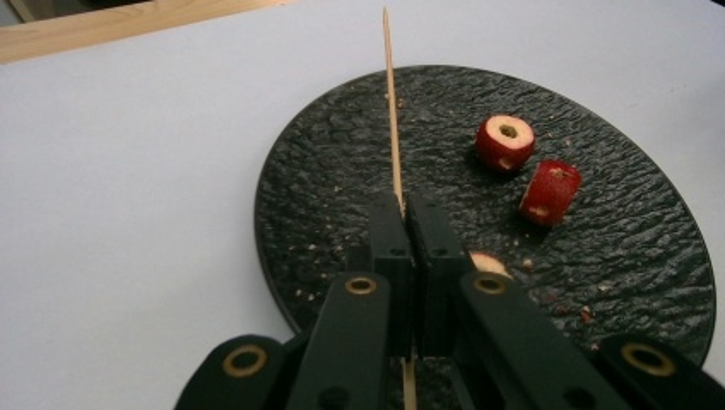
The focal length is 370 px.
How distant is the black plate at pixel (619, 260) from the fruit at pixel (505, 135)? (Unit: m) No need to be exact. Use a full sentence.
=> The fruit at pixel (505, 135) and the black plate at pixel (619, 260) sit about 0.08 meters from each other.
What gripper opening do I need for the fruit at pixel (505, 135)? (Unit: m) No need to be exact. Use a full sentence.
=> Width-wise, the fruit at pixel (505, 135) comes in at 0.03 meters.
